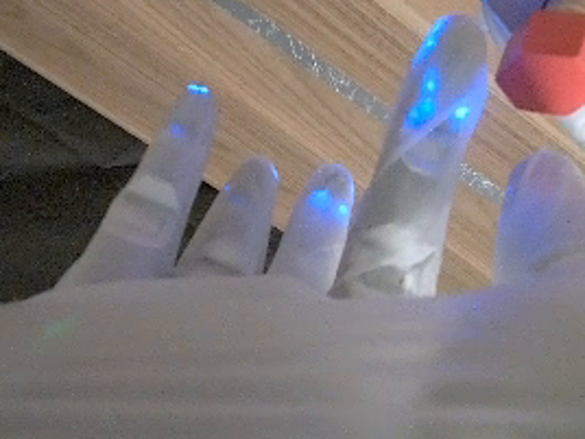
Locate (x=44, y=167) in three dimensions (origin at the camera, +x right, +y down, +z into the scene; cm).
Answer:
(-26.8, -5.0, 53.8)

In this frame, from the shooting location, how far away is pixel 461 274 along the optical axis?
0.524m

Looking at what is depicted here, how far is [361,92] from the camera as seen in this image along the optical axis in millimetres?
385

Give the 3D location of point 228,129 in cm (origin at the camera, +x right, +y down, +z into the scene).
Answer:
(-6.4, -8.0, 49.4)

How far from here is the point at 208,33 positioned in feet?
1.325

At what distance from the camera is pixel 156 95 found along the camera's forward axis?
0.496 m

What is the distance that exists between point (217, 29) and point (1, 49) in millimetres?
304

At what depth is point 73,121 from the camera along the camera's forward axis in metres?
0.562

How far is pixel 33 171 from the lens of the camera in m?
0.533

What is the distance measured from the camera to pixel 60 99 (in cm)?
56.3

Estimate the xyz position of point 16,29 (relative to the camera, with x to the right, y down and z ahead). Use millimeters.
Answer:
(-275, -173, 505)

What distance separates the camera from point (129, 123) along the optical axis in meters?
0.559

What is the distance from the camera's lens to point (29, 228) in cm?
51.4

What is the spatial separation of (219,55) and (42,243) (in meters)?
0.267
